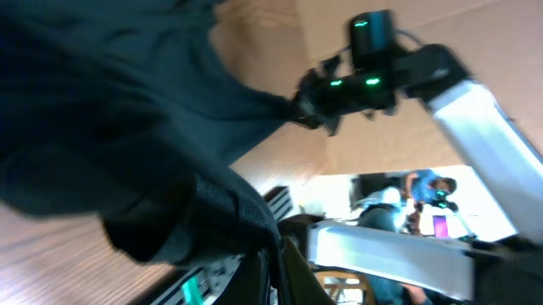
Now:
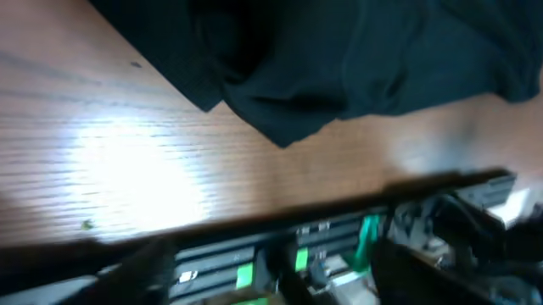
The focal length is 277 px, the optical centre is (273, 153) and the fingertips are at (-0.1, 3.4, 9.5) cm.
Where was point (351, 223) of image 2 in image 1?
[175, 294]
